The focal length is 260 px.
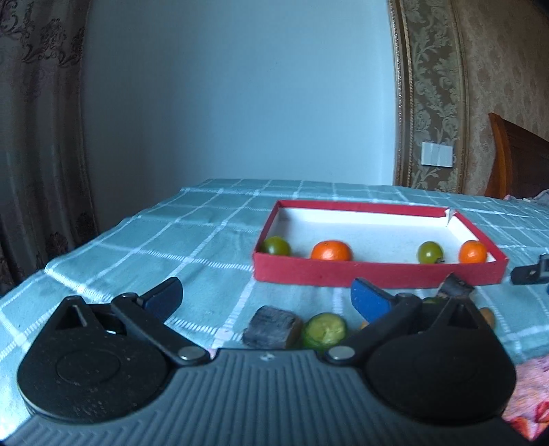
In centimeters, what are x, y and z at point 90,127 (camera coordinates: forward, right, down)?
(80.6, -71.7, -36.7)

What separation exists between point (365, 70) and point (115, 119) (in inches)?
38.51

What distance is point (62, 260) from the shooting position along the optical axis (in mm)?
278

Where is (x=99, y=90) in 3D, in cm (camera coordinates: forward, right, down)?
(76.5, -67.0, -51.2)

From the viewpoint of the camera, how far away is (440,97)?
30.45 inches

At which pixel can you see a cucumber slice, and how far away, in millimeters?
[324,331], 157 millimeters

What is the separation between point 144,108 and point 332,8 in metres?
0.82

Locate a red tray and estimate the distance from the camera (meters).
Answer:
[377, 274], 0.231 meters

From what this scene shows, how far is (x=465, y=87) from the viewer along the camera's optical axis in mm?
755

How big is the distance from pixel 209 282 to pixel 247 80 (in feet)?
2.58

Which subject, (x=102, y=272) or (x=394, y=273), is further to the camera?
(x=102, y=272)

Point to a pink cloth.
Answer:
(528,388)

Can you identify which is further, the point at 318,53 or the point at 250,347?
the point at 318,53

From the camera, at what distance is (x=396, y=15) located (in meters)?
0.65

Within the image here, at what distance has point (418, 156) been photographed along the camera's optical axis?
2.773 feet

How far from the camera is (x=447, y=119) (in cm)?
80.2

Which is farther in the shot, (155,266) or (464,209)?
(464,209)

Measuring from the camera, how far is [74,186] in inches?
31.99

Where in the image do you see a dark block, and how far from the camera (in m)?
(273, 324), 0.161 m

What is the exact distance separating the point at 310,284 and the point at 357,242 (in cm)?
12.3

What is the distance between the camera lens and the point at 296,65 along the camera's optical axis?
2.626 feet
